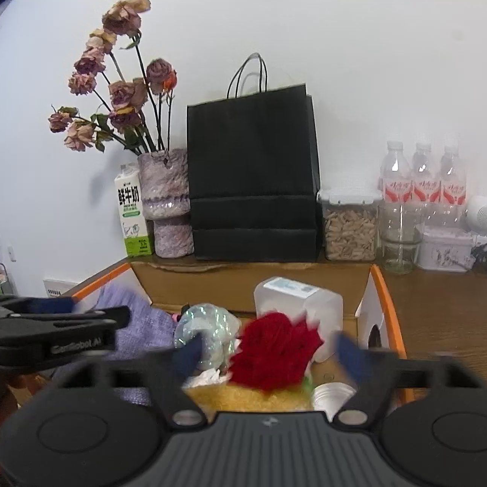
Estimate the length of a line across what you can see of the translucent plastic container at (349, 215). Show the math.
Real span ≈ 9.7 cm
Opposite edges: (324, 225), (377, 225)
Apparent span = 377 - 324 = 53 px
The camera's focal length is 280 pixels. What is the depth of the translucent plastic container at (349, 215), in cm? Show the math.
Depth = focal length · real span / apparent span = 280 · 9.7 / 53 = 51.2 cm
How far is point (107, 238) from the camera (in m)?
0.80
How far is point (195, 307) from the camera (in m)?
0.25
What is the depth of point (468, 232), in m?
0.45
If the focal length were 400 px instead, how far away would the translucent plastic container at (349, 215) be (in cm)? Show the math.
Depth = focal length · real span / apparent span = 400 · 9.7 / 53 = 73.2 cm
